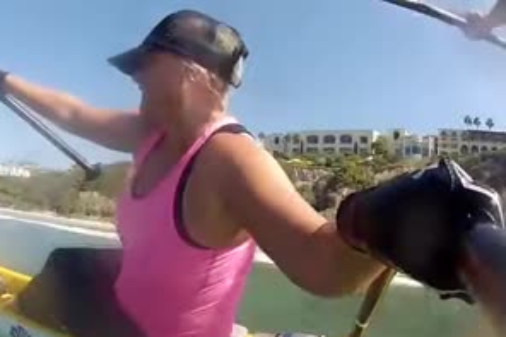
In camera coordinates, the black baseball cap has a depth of 2.56 m.
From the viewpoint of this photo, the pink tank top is 2.70 m away.
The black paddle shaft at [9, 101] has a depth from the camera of 3.93 m.
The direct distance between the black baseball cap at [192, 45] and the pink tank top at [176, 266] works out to 0.46 m.
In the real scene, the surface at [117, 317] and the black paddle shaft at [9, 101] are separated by 1.19 m, point to point.
